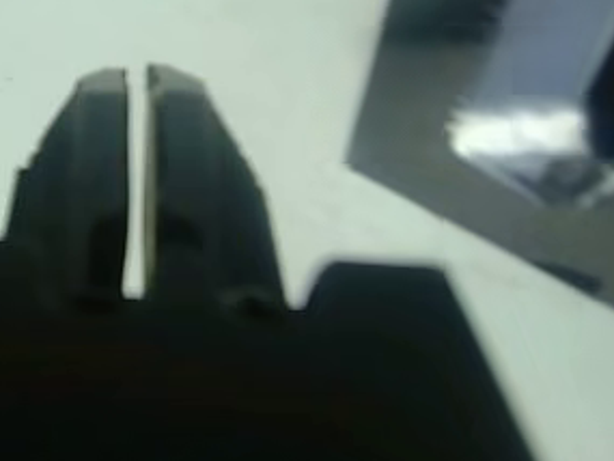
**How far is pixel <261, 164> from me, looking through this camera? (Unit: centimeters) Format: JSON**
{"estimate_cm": 19.2}

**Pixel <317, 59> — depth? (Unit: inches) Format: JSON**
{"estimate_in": 6.3}

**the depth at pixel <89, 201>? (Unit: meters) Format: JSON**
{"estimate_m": 0.072}

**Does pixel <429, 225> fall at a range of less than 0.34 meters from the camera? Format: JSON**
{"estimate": true}

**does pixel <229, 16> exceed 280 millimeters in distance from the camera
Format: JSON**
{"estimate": false}

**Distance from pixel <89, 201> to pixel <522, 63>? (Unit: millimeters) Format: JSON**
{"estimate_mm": 91}

